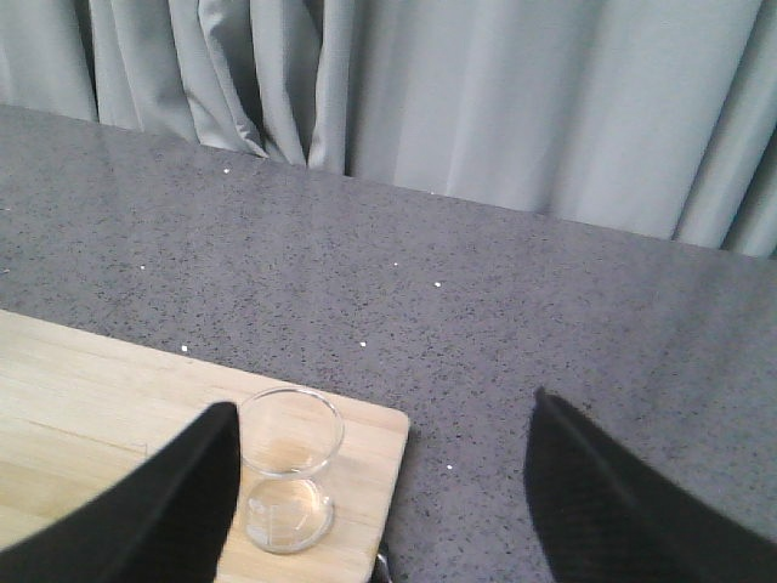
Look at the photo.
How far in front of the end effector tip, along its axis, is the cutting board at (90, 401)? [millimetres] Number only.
190
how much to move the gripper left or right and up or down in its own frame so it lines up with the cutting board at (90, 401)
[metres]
0.165 to the left, 0.109 down
